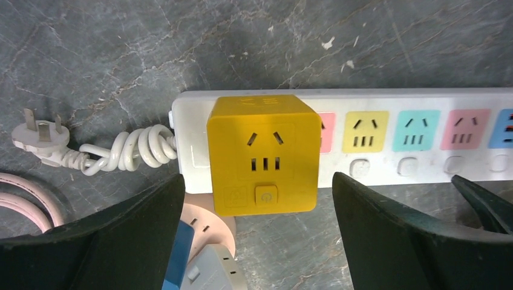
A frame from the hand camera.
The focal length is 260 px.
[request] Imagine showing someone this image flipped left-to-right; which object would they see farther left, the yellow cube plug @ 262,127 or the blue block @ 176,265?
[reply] the yellow cube plug
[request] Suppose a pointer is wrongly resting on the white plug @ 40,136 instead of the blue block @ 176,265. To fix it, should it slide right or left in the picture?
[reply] right
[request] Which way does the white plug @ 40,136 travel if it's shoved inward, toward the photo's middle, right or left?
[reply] right
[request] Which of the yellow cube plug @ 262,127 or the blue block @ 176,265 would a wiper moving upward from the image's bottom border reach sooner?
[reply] the blue block
